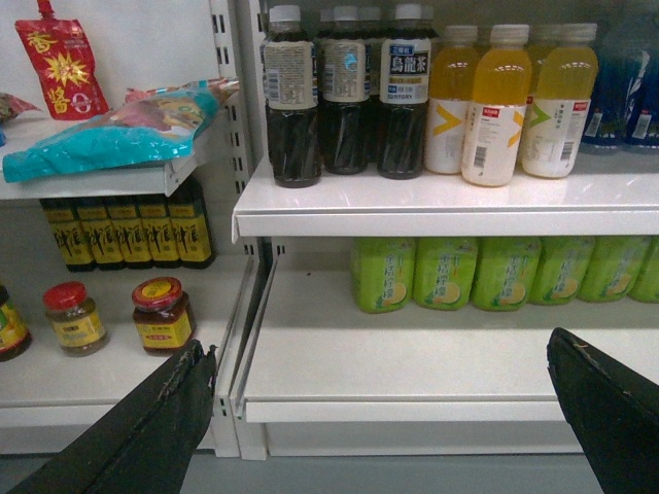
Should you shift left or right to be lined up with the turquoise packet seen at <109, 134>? I'm going with left.
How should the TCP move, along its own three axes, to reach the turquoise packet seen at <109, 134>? It's 243mm to the left, 43mm down and 365mm forward.
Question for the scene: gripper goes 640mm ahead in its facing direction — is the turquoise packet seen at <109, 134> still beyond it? No
